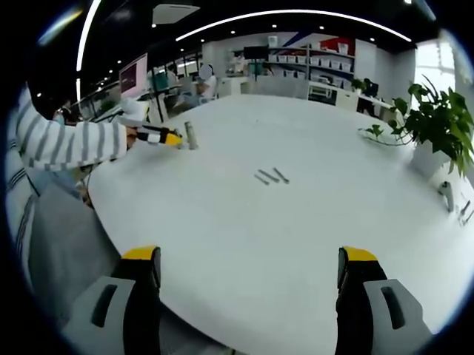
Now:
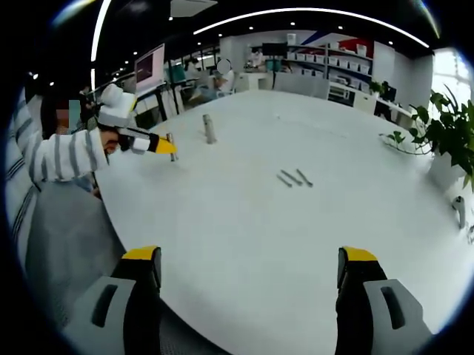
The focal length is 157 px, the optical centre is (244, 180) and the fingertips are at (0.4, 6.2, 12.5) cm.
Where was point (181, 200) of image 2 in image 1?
[168, 202]
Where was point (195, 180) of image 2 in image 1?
[179, 184]
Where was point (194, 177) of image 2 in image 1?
[179, 181]
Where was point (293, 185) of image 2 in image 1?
[270, 182]
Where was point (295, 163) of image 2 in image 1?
[274, 162]
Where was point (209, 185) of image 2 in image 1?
[193, 187]
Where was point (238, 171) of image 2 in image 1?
[220, 174]
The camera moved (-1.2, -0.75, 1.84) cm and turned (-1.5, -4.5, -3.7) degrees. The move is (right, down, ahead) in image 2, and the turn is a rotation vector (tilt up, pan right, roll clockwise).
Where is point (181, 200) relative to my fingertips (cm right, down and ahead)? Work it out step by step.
Same point in image 1: (168, 202)
Lens distortion: small
Corrected for the turn = (168, 202) rotated by (1.5, 4.5, 3.7) degrees = (182, 193)
Disparity in y = 193 - 200 = -7 px, too small to triangulate
Depth: about 25.8 cm
Right of the camera: about -11.1 cm
Down from the camera: about 3.6 cm
Offset = (right, down, depth) - fingertips = (-11.1, 3.6, 25.8) - (0.4, 6.2, 12.5) = (-11.5, -2.6, 13.3) cm
Between the fingers? no
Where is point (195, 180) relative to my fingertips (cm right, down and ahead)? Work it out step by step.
Same point in image 1: (179, 184)
Lens distortion: small
Corrected for the turn = (179, 184) rotated by (1.5, 4.5, 3.7) degrees = (193, 176)
Disparity in y = 176 - 180 = -4 px, too small to triangulate
Depth: about 29.6 cm
Right of the camera: about -9.7 cm
Down from the camera: about 0.1 cm
Offset = (right, down, depth) - fingertips = (-9.7, 0.1, 29.6) - (0.4, 6.2, 12.5) = (-10.1, -6.1, 17.1) cm
Between the fingers? no
